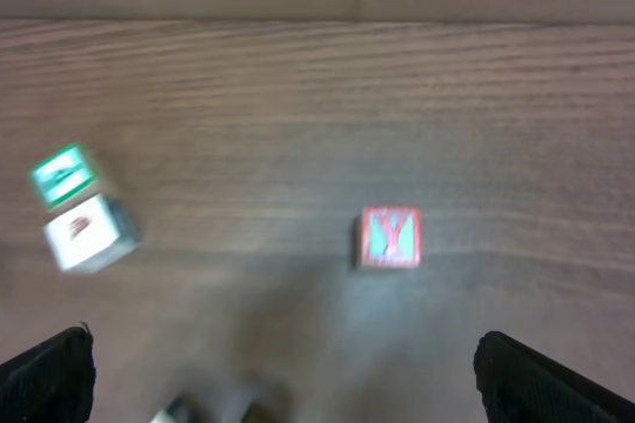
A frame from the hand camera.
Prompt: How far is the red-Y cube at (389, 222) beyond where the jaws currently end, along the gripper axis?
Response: 0.106 metres

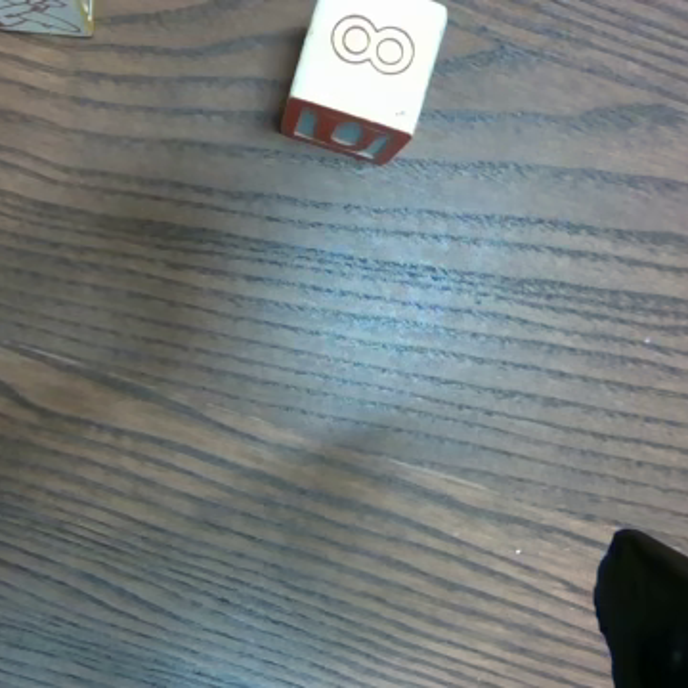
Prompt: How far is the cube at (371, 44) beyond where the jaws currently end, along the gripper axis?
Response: 0.087 metres

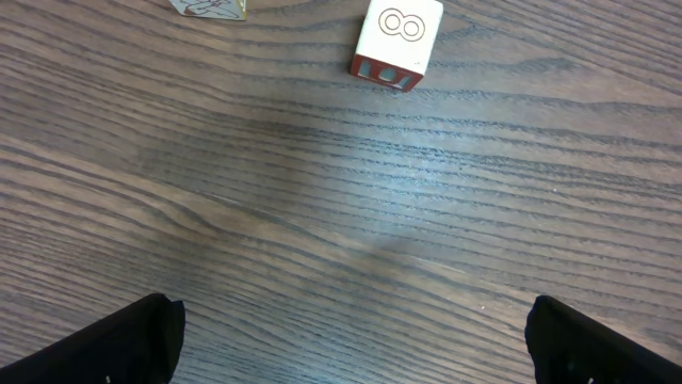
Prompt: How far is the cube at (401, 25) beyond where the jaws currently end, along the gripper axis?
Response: 0.087 metres

